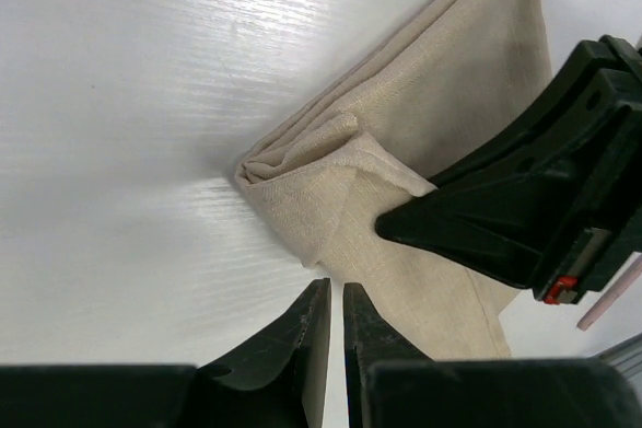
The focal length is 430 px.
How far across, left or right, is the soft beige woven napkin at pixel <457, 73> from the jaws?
6.2 cm right

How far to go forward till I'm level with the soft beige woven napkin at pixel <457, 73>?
13.1 cm

